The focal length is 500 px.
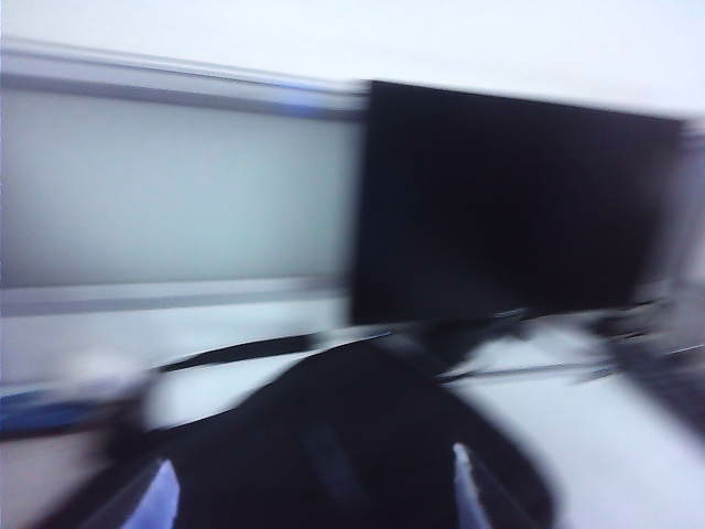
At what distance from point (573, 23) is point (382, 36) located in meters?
0.286

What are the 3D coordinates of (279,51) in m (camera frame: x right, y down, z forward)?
(-0.096, -0.248, 0.581)

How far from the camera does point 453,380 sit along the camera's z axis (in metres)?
0.717

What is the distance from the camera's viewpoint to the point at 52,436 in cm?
57.5

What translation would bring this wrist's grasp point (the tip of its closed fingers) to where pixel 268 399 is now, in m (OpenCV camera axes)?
(-0.078, 0.087, 0.372)

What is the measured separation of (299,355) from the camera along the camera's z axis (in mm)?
735

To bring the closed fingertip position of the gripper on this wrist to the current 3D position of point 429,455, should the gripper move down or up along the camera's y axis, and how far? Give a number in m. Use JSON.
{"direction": "down", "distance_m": 0.118}

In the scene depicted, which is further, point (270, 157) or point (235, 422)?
point (270, 157)

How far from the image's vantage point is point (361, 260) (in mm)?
641

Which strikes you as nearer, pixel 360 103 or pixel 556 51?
pixel 360 103

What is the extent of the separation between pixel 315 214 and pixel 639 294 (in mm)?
560

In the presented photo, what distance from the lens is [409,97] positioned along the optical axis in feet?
1.851

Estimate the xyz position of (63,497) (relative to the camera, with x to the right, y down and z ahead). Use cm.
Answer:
(-30.1, 23.4, 50.5)

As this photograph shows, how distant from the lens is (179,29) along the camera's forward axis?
53.5cm

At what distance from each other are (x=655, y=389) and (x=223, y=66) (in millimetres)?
738

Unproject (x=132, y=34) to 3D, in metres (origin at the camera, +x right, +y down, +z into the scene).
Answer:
(-0.237, -0.239, 0.521)

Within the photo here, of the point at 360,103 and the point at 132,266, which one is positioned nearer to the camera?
the point at 360,103

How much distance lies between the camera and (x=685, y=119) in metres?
0.710

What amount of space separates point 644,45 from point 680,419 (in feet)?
1.800

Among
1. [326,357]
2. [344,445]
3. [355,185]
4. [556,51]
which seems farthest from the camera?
[556,51]

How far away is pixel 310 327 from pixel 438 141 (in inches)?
14.04

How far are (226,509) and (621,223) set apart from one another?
0.669 meters

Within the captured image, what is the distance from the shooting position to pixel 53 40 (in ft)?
1.629

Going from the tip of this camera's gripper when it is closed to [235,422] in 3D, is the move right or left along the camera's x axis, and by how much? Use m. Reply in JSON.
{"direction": "left", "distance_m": 0.104}

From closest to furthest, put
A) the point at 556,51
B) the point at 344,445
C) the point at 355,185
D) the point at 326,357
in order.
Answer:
the point at 344,445 < the point at 326,357 < the point at 355,185 < the point at 556,51

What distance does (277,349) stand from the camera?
73.9cm

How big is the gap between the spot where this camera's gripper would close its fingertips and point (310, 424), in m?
0.365
